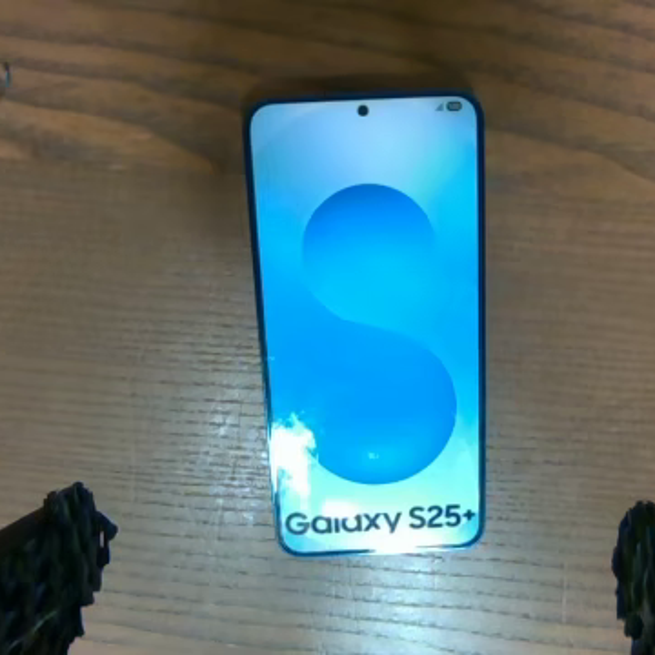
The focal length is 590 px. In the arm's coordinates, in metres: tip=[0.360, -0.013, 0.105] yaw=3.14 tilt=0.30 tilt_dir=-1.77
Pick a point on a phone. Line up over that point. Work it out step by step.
Phone: pixel (364, 162)
Where the gripper would land: (337, 376)
Error right in the image: about 0.008 m
Error up in the image: about 0.070 m
Image right, in the arm's axes = (cos(yaw), sin(yaw)) = (cos(3.14), sin(3.14)) = (-1.000, 0.002)
Image up, in the arm's axes = (-sin(yaw), cos(yaw)) = (-0.002, -1.000)
Move = error right * image right + error up * image up = 0.008 * (-1.000, 0.002) + 0.070 * (-0.002, -1.000) = (-0.008, -0.070) m
Target = tip + move = (0.360, -0.013) + (-0.008, -0.070) = (0.352, -0.083) m
Distance to move = sqrt((-0.008)^2 + (-0.070)^2) = 0.070 m
Already lined up (within 0.02 m)? 0.070 >= 0.02, so no
